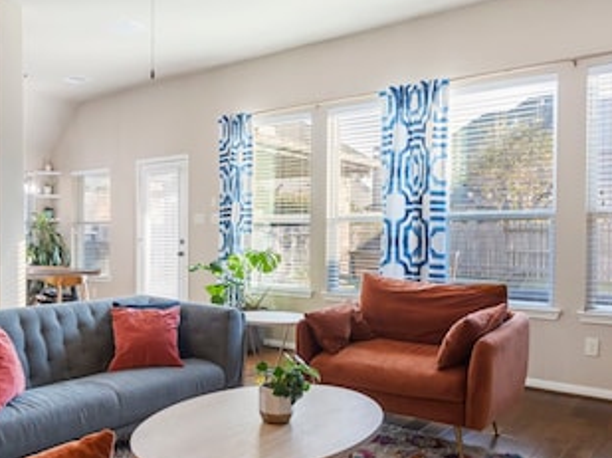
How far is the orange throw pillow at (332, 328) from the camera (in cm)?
348.6
